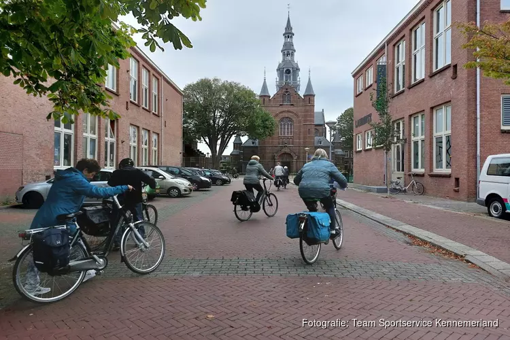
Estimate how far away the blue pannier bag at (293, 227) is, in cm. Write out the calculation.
Endpoints: (292, 213), (293, 238)
Real span: about 36.7 cm
Span in the image = sqrt((293 - 292)^2 + (238 - 213)^2) = 25 px
Focal length: about 370 px
Distance = focal length * real span / span in the image = 370 * 36.7 / 25 = 543.2 cm
